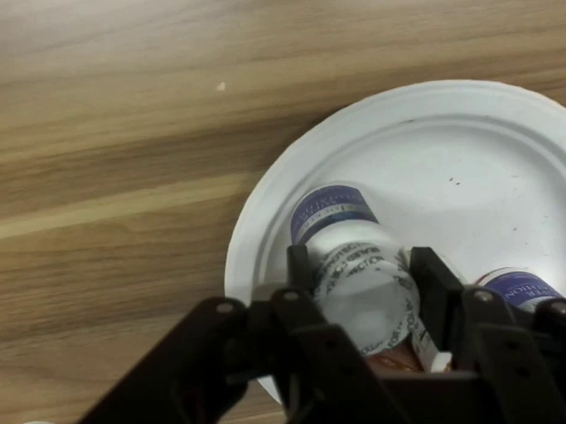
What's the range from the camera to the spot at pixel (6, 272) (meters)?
~0.244 meters
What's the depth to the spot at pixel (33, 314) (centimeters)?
~25.4 centimeters
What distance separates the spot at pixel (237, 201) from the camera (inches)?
~9.3 inches
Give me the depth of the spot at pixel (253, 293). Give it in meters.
~0.239 meters
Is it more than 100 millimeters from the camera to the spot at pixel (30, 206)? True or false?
true
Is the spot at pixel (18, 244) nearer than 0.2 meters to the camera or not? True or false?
false
